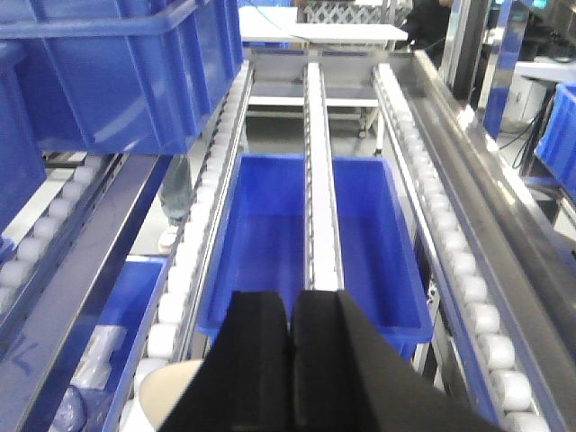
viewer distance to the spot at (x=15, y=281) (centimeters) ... 44.0
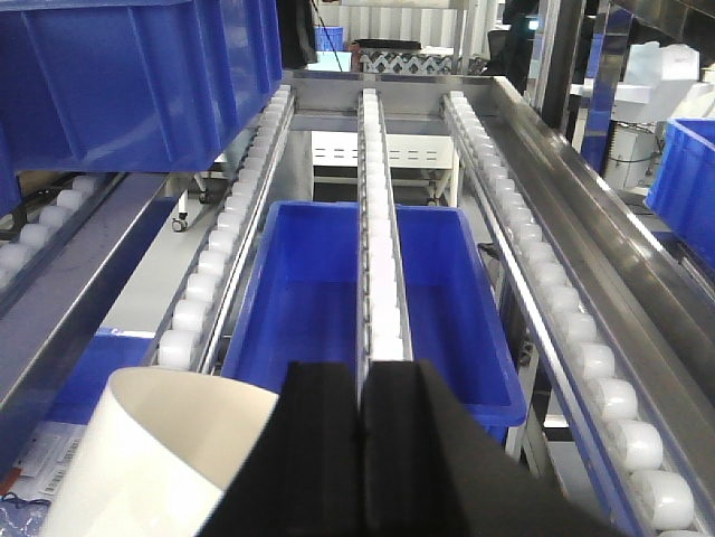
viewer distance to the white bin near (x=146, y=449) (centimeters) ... 16.9
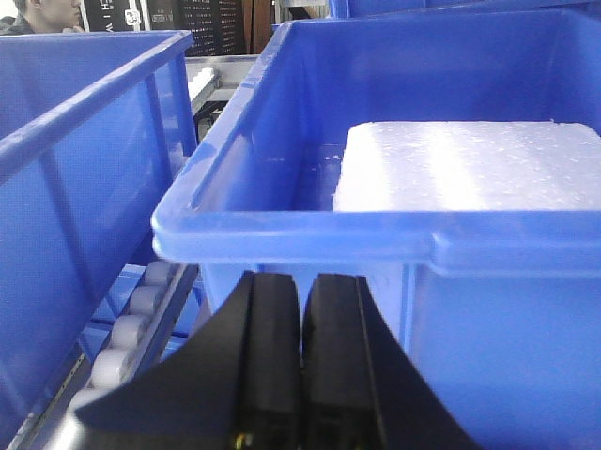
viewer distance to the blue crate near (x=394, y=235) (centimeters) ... 18.5
